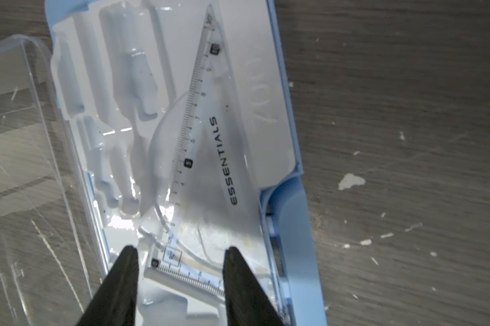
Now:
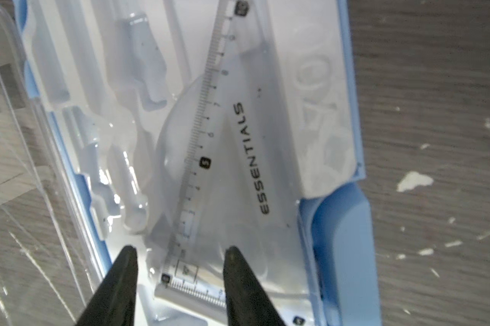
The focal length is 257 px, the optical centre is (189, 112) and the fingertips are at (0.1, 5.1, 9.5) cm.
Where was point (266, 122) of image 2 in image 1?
[233, 131]
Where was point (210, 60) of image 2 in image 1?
[192, 85]
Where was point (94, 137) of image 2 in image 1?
[100, 142]
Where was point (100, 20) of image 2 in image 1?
[110, 53]
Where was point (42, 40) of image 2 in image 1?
[66, 66]
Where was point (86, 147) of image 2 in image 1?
[93, 149]
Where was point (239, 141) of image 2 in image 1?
[213, 146]
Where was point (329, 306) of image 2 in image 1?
[282, 283]
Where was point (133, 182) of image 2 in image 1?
[129, 177]
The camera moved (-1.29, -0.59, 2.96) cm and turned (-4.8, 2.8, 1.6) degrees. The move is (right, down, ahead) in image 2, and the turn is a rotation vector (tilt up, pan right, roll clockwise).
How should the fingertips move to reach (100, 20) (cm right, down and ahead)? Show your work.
Same point in image 1: (110, 53)
Lens distortion: small
Without the rotation = (110, 53) rotated by (4.8, -2.8, -1.6) degrees = (92, 31)
Shift in y = 31 − 20 = 11 px
Pixels from centre = 31 − 112 = -81 px
Depth = (focal length × move down − pixels from centre × move ahead) / shift = (257 × (-0.59) − (-81) × 2.96) / 11 = (-151.63 − (-239.76)) / 11 = 88.13 / 11 = 8.0 cm
Right of the camera ≈ -2.7 cm
Down from the camera ≈ -2.7 cm
Offset = (right, down, depth) − fingertips = (-2.7, -2.7, 8.0) − (0.1, 5.1, 9.5) = (-2.8, -7.8, -1.5) cm
Between the fingers? no
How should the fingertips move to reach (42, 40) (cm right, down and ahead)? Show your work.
Same point in image 1: (66, 66)
Lens distortion: small
Without the rotation = (66, 66) rotated by (4.8, -2.8, -1.6) degrees = (46, 46)
Shift in y = 46 − 40 = 6 px, too small to triangulate
Depth by eye ≈ 8.4 cm
Right of the camera ≈ -4.8 cm
Down from the camera ≈ -2.2 cm
Offset = (right, down, depth) − fingertips = (-4.8, -2.2, 8.4) − (0.1, 5.1, 9.5) = (-4.9, -7.3, -1.1) cm
Between the fingers? no
